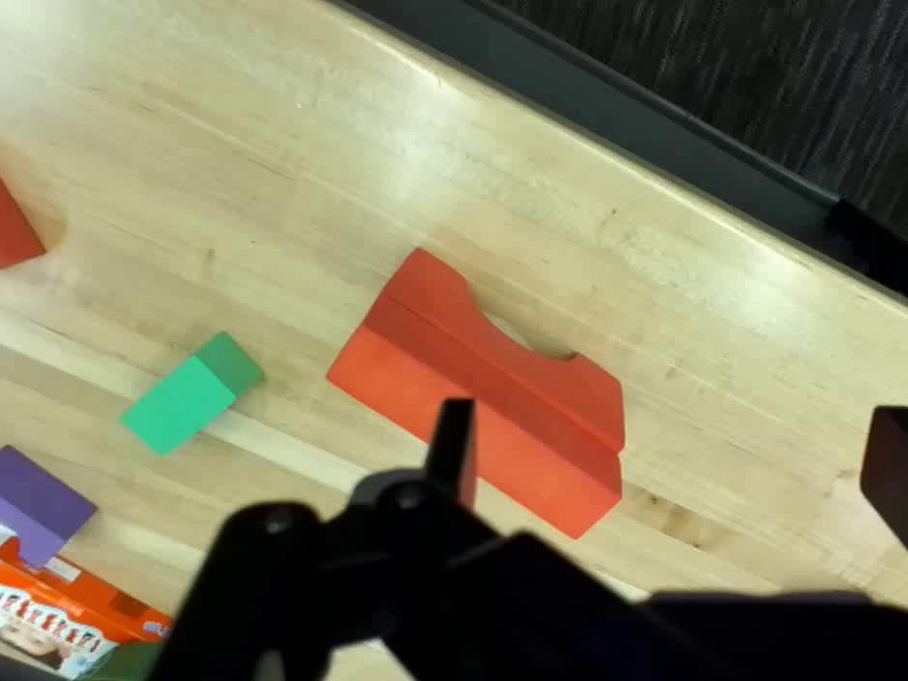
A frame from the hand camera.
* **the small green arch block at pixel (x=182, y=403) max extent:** 8 cm
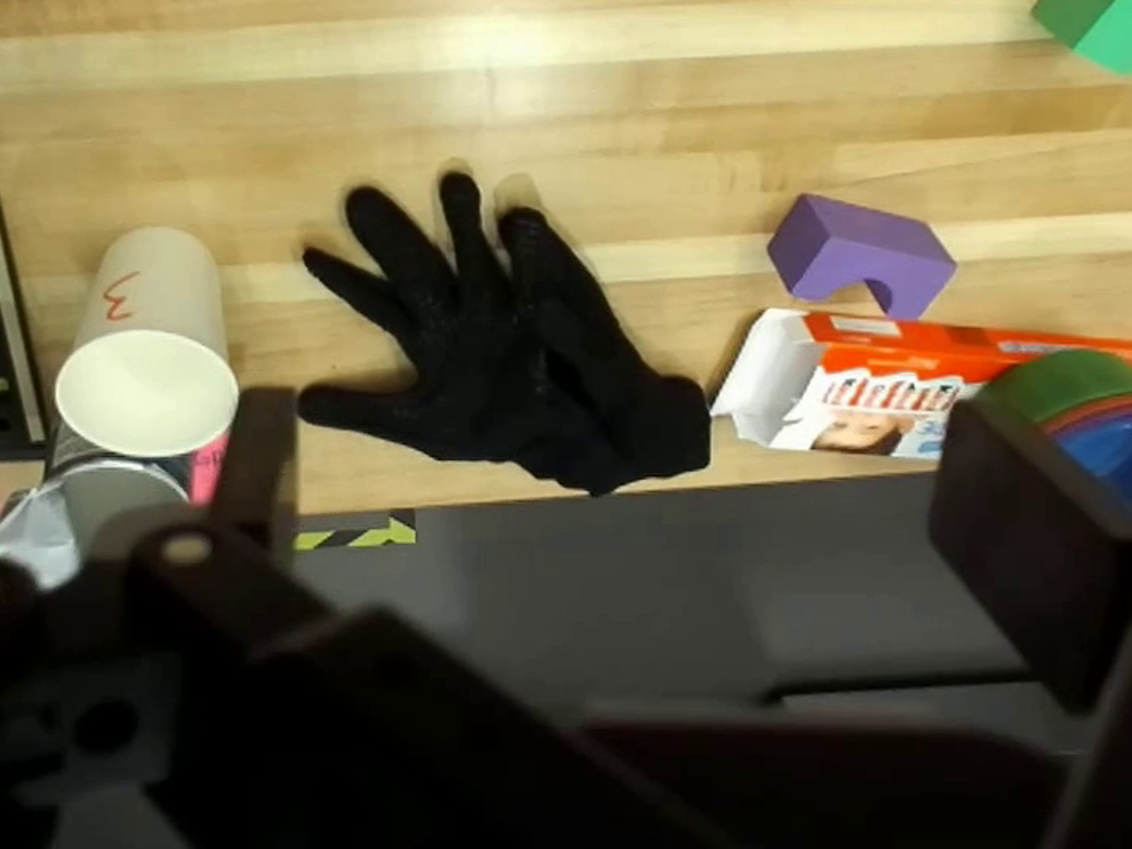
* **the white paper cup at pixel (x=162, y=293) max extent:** 11 cm
